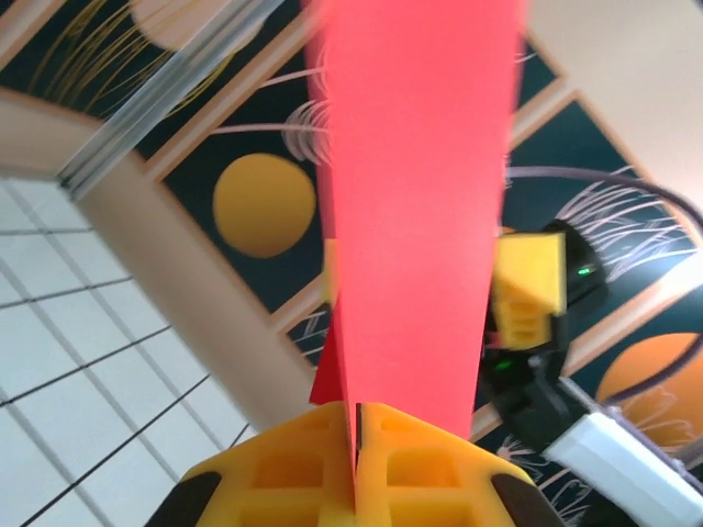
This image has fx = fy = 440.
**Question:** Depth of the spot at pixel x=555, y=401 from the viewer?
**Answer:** About 31.5 cm from the camera.

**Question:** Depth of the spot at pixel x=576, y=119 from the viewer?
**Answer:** About 70.4 cm from the camera.

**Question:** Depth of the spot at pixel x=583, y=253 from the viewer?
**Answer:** About 29.7 cm from the camera.

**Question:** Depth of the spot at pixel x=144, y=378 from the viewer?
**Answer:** About 57.6 cm from the camera.

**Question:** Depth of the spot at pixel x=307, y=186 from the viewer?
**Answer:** About 75.4 cm from the camera.

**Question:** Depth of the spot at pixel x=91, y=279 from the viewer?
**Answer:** About 61.9 cm from the camera.

